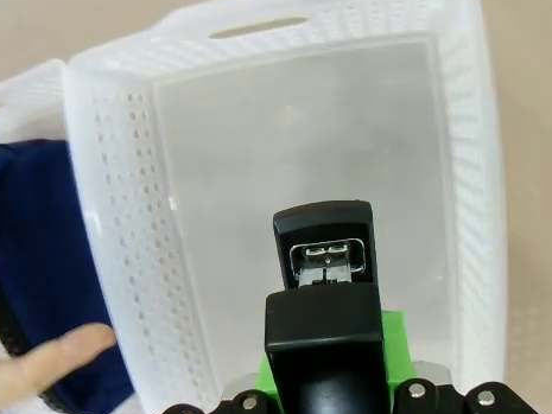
Question: How much further from the camera does the dark navy pouch at column 25, row 255 appear to be than the surface at column 500, row 235 in inches? Just the number.
Answer: 2.9

Question: What's the distance to the black stapler at column 323, row 261 from the camera position in inches? Just the number.
Answer: 5.2

Question: The surface at column 394, row 291 nearer to the lens than the surface at column 499, row 33?
Answer: No.

Question: Tell me the distance from the viewpoint to the surface at column 549, row 121. Measure in inches. Just the number.
Answer: 9.1

